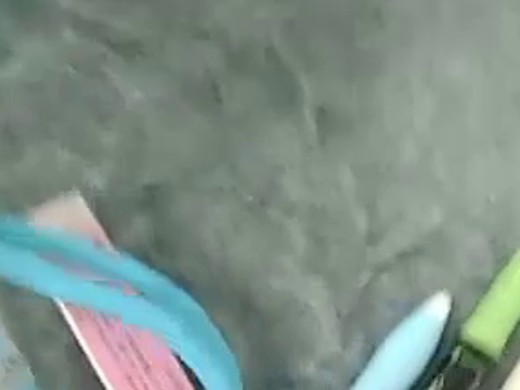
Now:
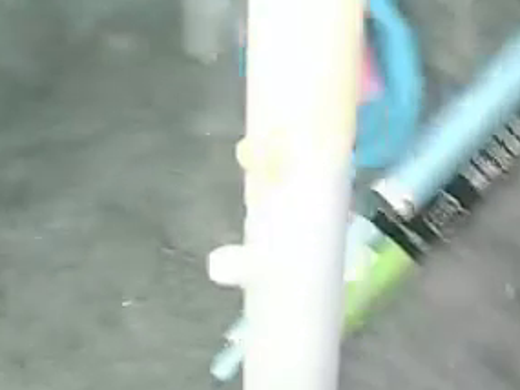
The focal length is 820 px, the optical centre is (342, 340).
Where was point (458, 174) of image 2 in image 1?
out of view
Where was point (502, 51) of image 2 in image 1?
[372, 341]
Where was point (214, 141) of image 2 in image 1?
out of view
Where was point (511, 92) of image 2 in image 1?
out of view
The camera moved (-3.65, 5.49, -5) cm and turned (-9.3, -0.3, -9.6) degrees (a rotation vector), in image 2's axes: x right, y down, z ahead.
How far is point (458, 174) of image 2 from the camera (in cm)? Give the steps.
Match in image 1: out of view, so can't triangulate
Depth ≈ 24.4 cm
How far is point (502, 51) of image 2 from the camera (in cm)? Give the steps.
Match in image 1: (372, 341)
Lens distortion: small
With the camera's turn undone = (372, 341) rotated by (9.3, 0.3, 9.6) degrees = (387, 213)
Parallax in y = 213 - 51 = 162 px
Pixels from centre = 213 - 340 = -127 px
Depth = (focal length × move down - pixels from centre × move ahead) / parallax = (820 × 5.49 - (-127) × (-5)) / 162 = (4501.8 - 635) / 162 = 3866.8 / 162 = 23.9 cm
